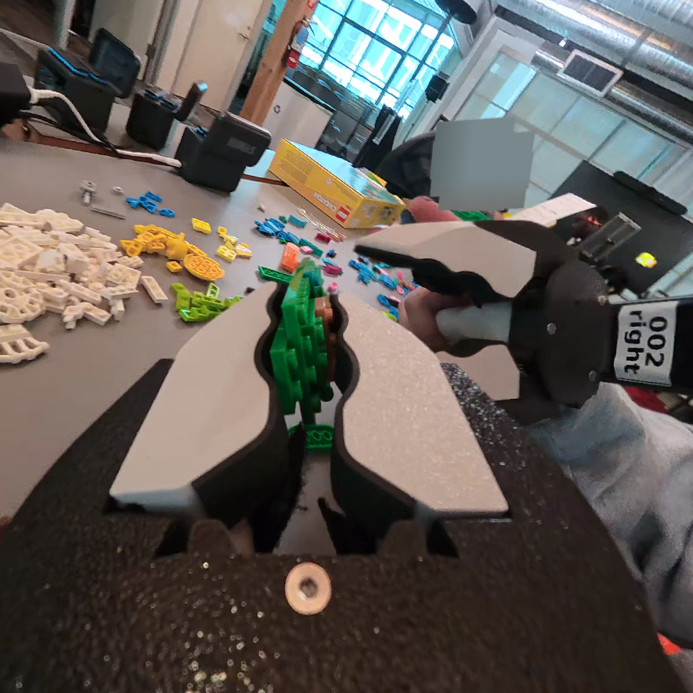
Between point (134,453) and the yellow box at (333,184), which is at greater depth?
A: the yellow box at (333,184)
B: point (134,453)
A
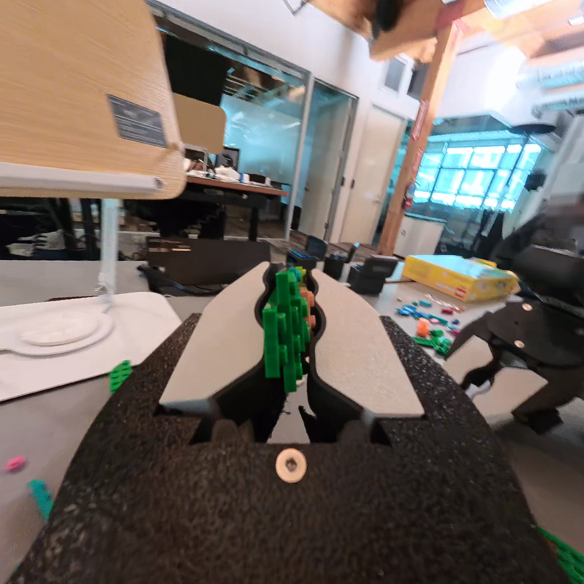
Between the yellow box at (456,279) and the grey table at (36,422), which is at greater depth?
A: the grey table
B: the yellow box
B
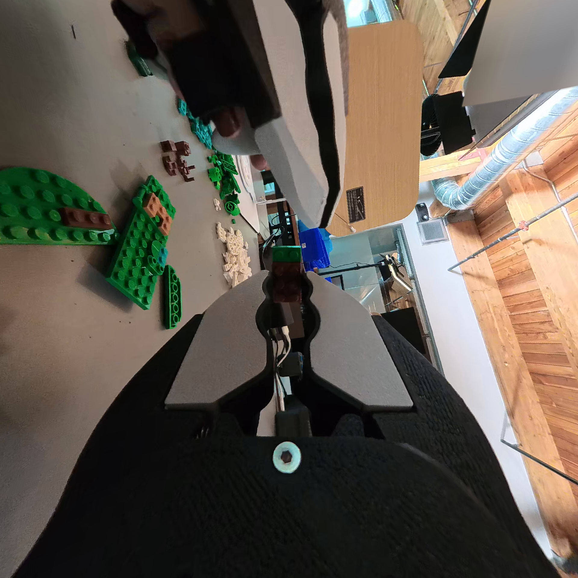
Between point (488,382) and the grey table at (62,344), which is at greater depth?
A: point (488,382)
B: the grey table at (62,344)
A
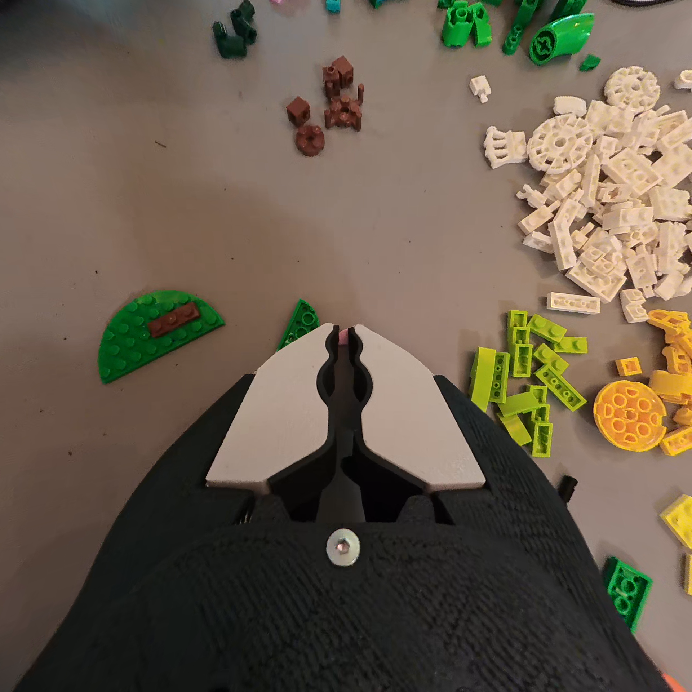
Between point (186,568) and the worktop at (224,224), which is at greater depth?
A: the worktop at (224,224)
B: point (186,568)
A
